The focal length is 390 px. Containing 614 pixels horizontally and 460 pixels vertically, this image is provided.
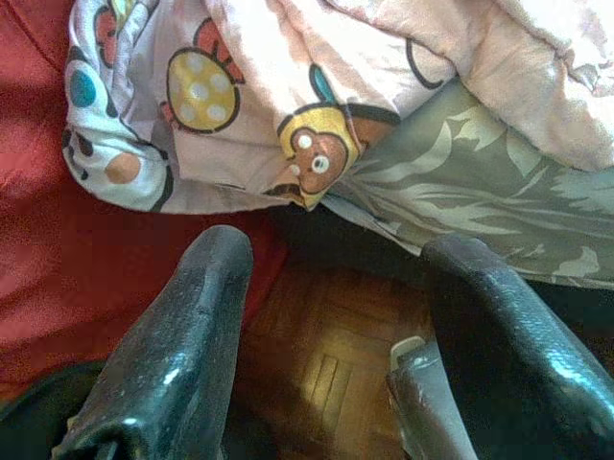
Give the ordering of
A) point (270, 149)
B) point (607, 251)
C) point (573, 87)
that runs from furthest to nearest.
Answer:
point (607, 251) > point (270, 149) > point (573, 87)

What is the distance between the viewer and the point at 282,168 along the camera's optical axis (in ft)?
1.053

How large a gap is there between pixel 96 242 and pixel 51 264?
0.045 m

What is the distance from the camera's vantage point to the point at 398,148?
319 millimetres

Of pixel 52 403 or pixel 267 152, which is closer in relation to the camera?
pixel 267 152

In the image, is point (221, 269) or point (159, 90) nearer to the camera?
point (221, 269)

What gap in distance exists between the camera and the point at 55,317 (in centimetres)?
38.1

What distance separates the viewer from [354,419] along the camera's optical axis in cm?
58.2

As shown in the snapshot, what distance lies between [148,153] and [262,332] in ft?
1.345

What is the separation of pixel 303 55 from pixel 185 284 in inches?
9.59

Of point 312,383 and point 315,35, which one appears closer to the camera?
point 315,35

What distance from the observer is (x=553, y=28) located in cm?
23.8

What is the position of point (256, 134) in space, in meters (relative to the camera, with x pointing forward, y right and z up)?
(0.310, -0.040, 0.076)

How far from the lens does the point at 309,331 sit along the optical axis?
65.2cm

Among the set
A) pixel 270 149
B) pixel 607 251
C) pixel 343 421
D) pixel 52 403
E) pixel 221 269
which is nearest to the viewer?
pixel 221 269

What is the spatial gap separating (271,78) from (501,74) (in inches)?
6.25

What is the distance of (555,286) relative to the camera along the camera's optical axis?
0.453 meters

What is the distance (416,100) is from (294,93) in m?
0.090

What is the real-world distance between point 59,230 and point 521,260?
1.533 ft

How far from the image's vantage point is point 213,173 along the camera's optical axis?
1.120 feet

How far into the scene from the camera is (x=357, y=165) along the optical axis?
1.133 feet

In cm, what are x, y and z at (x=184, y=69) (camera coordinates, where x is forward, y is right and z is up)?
(31.0, -9.8, 12.9)

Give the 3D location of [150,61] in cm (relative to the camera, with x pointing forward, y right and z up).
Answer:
(32.8, -13.3, 14.3)
